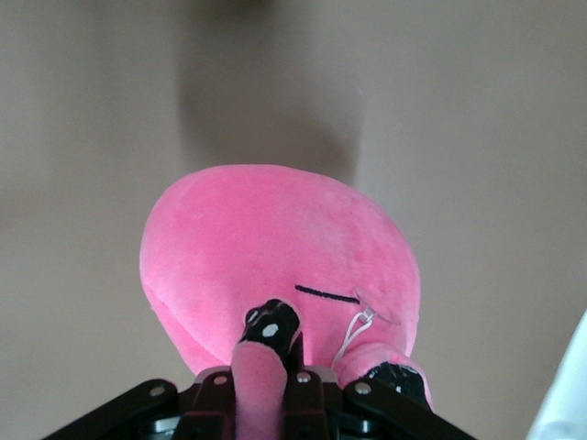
Question: distance from camera to point (420, 74), in cm?
Answer: Point (420, 74) sits about 38.5 cm away.

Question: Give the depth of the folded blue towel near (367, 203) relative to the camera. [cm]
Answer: I can't tell, because I don't see any folded blue towel.

Question: Estimate depth: the toy near (284, 247). [cm]
Answer: The camera is 24.7 cm from the toy near (284, 247).

Question: In this picture, how far from the camera is point (10, 269), in cm?
Answer: About 47.5 cm from the camera.

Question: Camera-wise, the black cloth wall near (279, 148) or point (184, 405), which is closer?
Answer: No black cloth wall in view, so I can't say.

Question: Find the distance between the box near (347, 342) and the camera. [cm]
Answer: No box in view, so I can't say.

